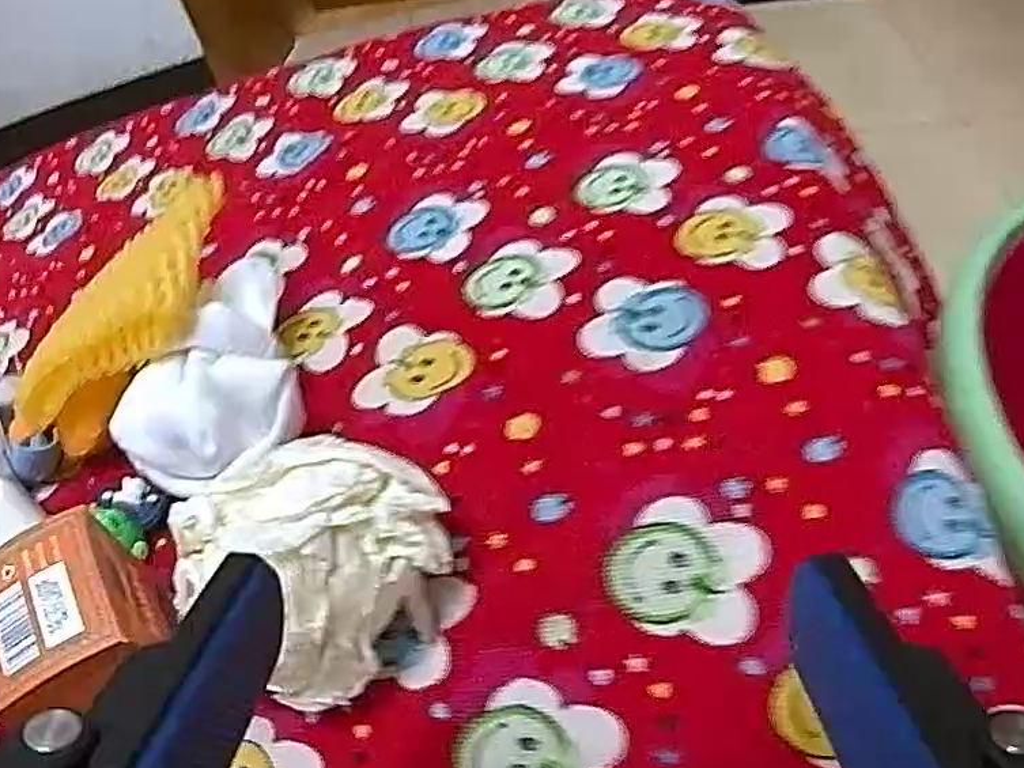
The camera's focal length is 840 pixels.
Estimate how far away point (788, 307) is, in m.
0.25
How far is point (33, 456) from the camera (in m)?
0.25
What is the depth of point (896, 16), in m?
1.40
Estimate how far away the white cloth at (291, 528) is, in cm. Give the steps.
True span ≈ 5.0 cm
Edges: (244, 466), (375, 637)
Span in the image = √((375 − 244)² + (637 − 466)²) = 215 px
Distance = focal length × true span ÷ span in the image = 840 × 5.0 ÷ 215 = 19.5 cm
